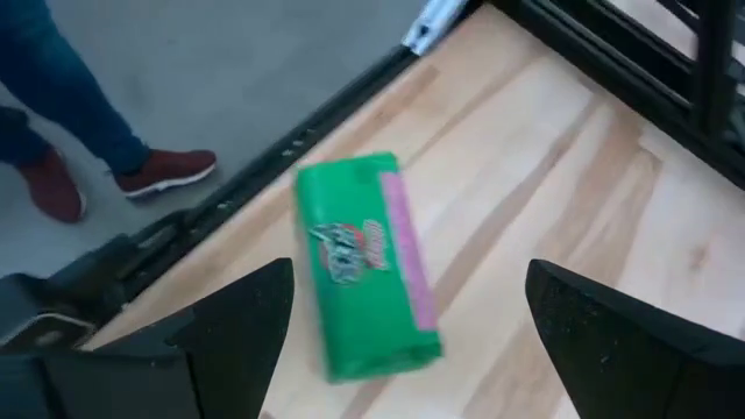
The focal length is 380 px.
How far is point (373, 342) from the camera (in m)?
0.11
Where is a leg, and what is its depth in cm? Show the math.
Pixel: (44, 75)
Edge pixels: (34, 109), (88, 71)
Size in pixels = sqrt((88 - 34)^2 + (109 - 71)^2) = 66 px
Actual size: about 13.1 cm
Depth = focal length * actual size / size in pixels = 380 * 13.1 / 66 = 75.4 cm
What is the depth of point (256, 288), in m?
0.08
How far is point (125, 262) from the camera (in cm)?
20.3
